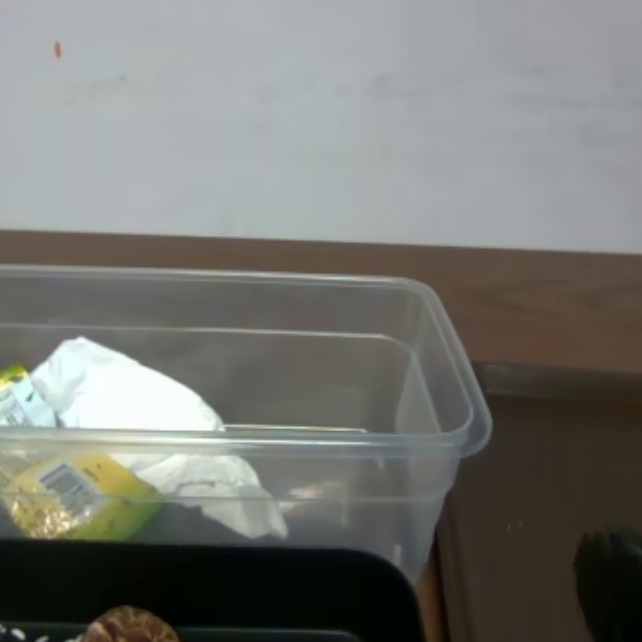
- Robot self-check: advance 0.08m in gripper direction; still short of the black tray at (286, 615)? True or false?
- True.
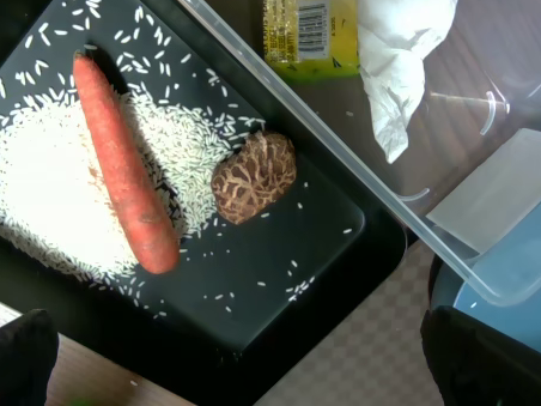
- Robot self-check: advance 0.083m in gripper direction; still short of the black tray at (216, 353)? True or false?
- True.
